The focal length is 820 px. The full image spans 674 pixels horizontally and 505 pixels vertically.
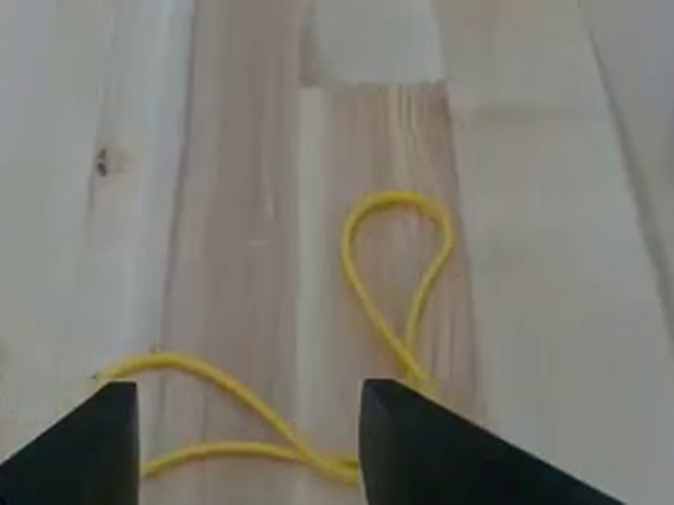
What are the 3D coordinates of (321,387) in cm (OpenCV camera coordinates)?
(-0.4, 3.3, 20.0)

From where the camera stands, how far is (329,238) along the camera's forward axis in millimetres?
225

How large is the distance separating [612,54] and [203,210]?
5.18 inches

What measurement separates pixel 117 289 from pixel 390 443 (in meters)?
0.136

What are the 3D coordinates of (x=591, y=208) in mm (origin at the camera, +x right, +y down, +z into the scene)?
(65, -11, 231)

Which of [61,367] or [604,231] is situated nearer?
[61,367]

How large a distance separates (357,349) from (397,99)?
8.5 centimetres

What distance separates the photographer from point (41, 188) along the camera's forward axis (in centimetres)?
23.4

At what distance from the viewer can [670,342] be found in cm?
20.8

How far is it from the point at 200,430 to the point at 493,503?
0.128 m

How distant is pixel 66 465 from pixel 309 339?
5.27 inches

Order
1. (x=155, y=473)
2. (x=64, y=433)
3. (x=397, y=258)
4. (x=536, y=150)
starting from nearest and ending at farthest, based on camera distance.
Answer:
(x=64, y=433) < (x=155, y=473) < (x=397, y=258) < (x=536, y=150)

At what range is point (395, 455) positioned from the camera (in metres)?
0.093

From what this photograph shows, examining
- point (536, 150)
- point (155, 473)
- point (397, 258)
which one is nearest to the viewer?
point (155, 473)

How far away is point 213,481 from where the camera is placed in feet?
0.609

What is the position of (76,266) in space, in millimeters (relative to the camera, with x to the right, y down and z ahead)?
(-72, 4, 218)

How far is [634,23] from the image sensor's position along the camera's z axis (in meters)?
0.271

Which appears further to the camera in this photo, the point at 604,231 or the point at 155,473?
the point at 604,231

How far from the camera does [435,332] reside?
0.209 meters

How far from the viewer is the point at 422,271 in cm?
21.9

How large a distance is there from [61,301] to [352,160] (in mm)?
91

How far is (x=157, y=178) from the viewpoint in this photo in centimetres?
23.6
